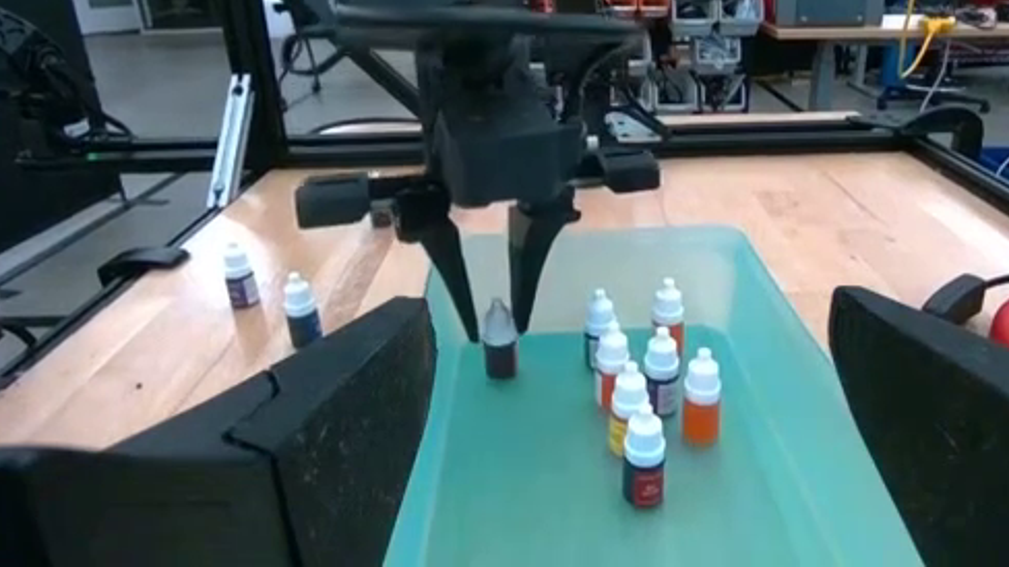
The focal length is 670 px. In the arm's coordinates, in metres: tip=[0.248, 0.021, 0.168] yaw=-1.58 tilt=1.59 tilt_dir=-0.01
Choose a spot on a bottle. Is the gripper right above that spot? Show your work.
Bottle: at (704, 369)
Spot straight below the gripper: below the image
Error right in the image ≈ 0.047 m
Error up in the image ≈ 0.178 m
Image right, in the arm's axes = (cos(yaw), sin(yaw)) = (cos(-1.58), sin(-1.58)) = (-0.009, -1.000)
Image up, in the arm's axes = (-sin(yaw), cos(yaw)) = (1.000, -0.009)
Move = error right × image right + error up × image up = 0.047 × (-0.009, -1.000) + 0.178 × (1.000, -0.009) = (0.178, -0.049) m
Target = tip + move = (0.248, 0.021) + (0.178, -0.049) = (0.426, -0.028) m
Length of the move = √(0.178² + (-0.049)²) = 0.185 m
Lined up (within 0.02 m)? 0.185 ≥ 0.02, so no
